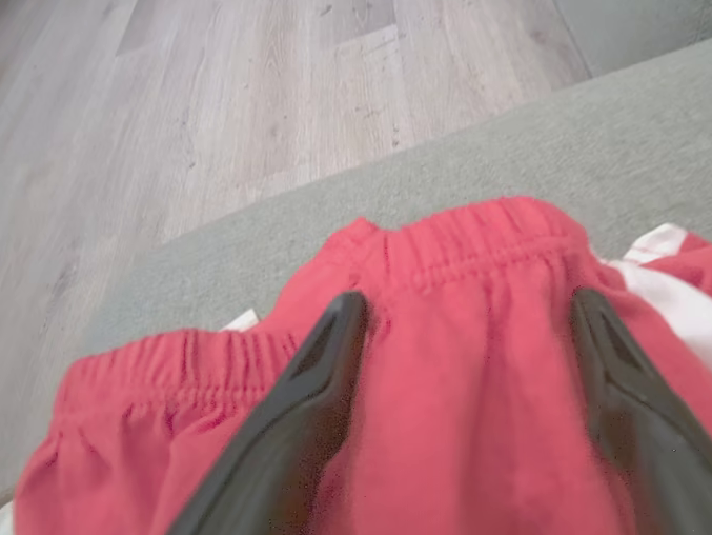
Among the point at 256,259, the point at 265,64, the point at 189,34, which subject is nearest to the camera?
the point at 256,259

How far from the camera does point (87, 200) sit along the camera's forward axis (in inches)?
43.16

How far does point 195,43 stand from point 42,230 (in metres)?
0.53

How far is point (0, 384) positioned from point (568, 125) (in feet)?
3.23

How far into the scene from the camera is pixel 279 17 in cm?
118.5

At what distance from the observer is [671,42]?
0.37m

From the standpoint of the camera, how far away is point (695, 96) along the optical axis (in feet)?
0.68

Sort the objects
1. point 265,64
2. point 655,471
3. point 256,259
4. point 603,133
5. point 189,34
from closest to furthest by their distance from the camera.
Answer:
point 655,471 → point 603,133 → point 256,259 → point 265,64 → point 189,34

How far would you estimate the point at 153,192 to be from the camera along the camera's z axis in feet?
3.36

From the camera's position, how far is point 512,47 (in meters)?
0.83

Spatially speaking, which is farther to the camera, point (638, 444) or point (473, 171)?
point (473, 171)

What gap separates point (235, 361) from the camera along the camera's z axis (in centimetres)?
12.8

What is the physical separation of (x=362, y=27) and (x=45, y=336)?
30.79 inches

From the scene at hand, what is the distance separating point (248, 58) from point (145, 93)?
0.26m

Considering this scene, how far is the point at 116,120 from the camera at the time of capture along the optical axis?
122.0cm

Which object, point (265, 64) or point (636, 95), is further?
point (265, 64)

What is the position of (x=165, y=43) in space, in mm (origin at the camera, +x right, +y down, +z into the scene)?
(-447, -536, 1333)

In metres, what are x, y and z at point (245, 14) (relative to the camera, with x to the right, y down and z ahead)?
(-0.251, -0.587, 1.256)

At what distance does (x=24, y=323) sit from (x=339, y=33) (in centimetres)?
77.0

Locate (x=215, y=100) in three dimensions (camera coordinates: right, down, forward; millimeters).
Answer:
(-276, -335, 1106)

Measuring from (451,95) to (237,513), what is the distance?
0.84m

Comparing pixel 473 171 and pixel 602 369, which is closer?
pixel 602 369

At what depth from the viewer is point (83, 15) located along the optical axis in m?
1.65
